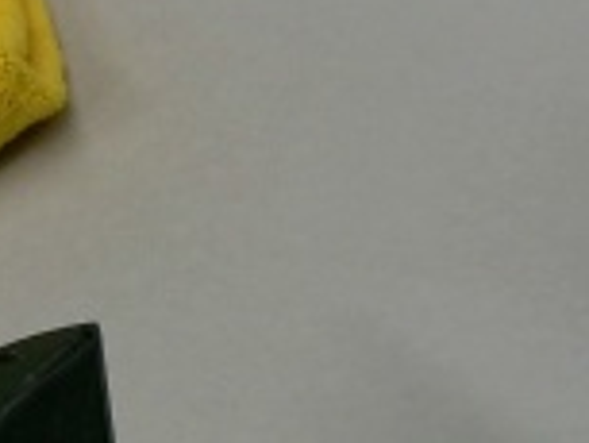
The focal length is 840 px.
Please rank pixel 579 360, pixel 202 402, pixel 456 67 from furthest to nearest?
pixel 456 67, pixel 202 402, pixel 579 360

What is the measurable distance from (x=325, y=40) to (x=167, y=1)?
63 mm

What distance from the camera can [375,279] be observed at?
0.550ft

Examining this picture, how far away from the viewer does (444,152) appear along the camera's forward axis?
0.185 metres

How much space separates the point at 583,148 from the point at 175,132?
0.338 ft

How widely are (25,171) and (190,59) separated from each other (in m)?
0.053

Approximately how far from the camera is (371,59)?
0.216m

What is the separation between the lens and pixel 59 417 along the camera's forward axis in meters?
0.084

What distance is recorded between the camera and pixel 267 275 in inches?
7.00

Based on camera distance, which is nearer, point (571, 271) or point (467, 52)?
point (571, 271)

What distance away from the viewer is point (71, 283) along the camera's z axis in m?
0.197

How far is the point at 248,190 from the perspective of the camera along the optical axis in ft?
0.649

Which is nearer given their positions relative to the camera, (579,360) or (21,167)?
(579,360)

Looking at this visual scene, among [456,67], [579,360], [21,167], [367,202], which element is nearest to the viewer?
[579,360]

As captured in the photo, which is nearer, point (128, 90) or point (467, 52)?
point (467, 52)

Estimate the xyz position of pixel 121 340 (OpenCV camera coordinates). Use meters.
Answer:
(-0.035, 0.025, 0.180)

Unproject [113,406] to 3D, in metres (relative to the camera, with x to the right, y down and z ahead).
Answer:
(-0.035, 0.036, 0.169)

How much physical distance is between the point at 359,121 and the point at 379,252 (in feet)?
0.139

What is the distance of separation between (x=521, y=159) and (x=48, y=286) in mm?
109

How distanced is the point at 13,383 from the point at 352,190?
114 millimetres

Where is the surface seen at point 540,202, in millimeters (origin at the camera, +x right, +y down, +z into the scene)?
(50, -4, 166)

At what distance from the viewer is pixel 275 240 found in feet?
0.604

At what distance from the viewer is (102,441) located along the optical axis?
92mm
